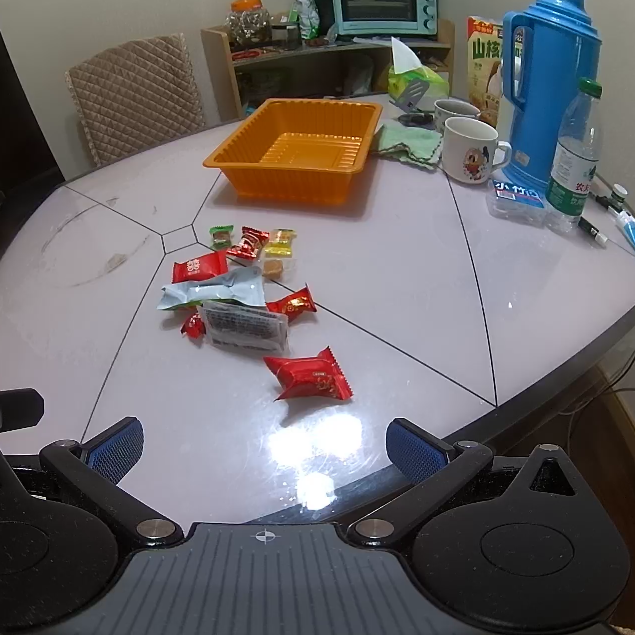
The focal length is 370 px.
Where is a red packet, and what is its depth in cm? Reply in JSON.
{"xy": [208, 266], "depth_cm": 40.0}
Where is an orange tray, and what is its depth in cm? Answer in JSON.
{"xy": [300, 149], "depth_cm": 58.6}
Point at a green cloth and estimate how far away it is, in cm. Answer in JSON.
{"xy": [411, 145], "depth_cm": 50.6}
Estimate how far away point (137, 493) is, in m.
0.286
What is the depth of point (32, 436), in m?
0.332
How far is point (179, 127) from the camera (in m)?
1.176
